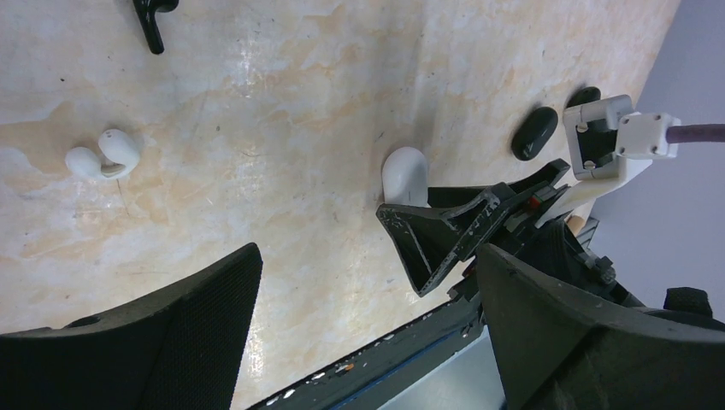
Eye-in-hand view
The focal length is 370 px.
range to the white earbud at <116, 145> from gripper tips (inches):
4.8
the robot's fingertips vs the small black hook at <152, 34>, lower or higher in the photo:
lower
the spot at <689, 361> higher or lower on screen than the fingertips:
lower
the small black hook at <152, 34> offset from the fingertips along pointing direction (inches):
3.1
